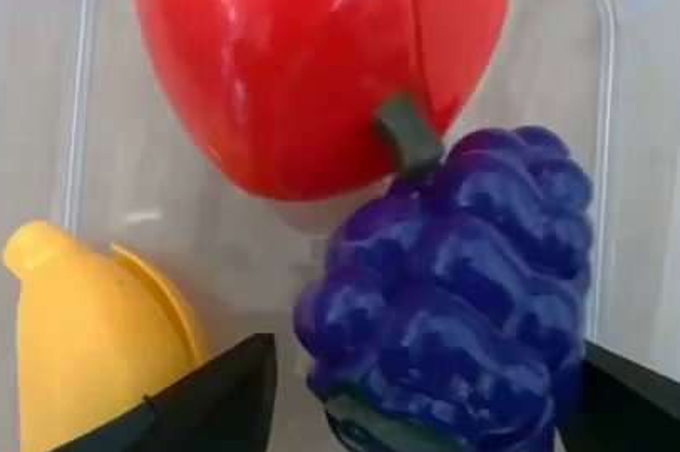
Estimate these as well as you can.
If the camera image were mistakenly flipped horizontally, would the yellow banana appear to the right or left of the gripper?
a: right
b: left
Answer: a
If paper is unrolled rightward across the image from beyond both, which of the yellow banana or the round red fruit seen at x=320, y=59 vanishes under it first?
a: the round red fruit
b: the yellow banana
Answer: b
